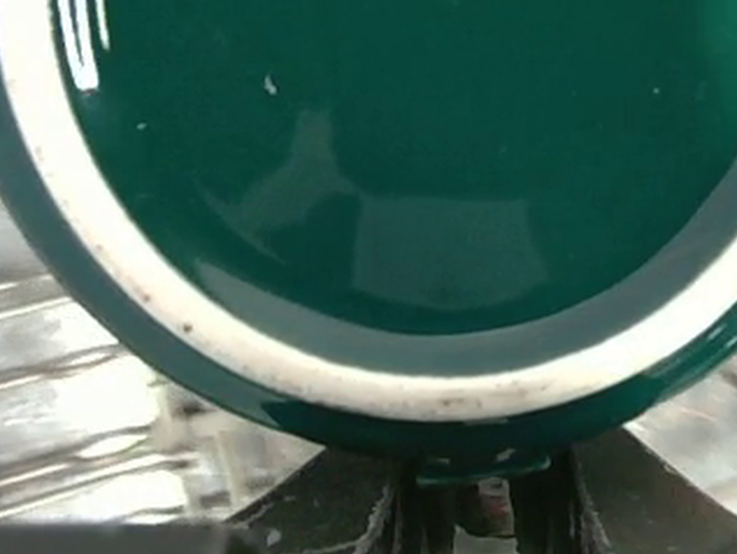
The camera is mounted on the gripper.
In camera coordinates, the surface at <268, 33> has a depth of 8.9 cm.
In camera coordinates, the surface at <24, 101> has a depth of 8.2 cm.
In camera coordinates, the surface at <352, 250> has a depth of 9.2 cm.
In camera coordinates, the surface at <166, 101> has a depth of 8.9 cm.
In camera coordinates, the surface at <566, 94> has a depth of 8.6 cm.
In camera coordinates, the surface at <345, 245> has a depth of 9.2 cm.
